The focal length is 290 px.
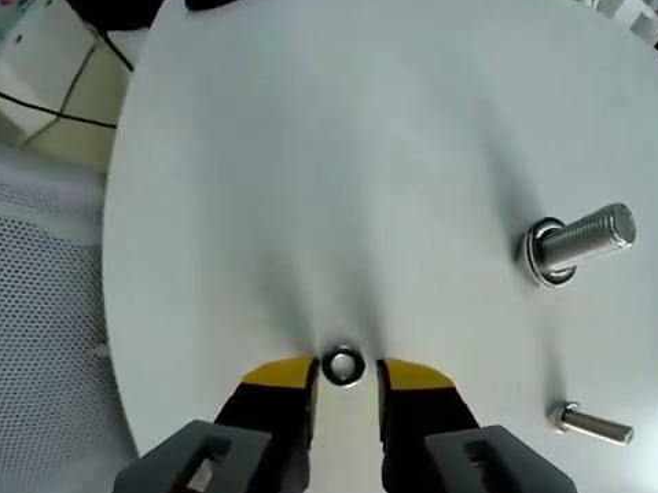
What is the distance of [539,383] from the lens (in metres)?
0.118

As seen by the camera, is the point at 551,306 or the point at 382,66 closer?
the point at 551,306

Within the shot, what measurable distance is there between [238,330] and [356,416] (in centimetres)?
7.0

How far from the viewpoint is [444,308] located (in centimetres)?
13.1

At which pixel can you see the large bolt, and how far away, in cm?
(577, 242), 9.0 cm

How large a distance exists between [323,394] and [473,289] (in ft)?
0.292

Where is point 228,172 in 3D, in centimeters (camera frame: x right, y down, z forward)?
(-5.6, -4.1, 15.2)

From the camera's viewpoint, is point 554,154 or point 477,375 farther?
point 554,154

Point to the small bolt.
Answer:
(594,423)

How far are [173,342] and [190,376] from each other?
0.020 meters

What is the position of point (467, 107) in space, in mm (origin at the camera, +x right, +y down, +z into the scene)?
(89, -89, 157)

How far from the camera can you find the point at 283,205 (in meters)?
0.146

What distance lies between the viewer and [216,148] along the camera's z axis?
0.511 feet

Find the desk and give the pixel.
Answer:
[364,106]

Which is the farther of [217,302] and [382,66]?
[382,66]

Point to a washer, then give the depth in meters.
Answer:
(342,365), 0.127 meters

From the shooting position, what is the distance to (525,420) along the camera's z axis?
113 millimetres

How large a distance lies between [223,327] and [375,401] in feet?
0.266

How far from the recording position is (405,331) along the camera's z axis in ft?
0.425

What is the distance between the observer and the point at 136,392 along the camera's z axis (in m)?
0.126

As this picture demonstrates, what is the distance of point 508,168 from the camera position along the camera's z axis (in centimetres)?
14.7
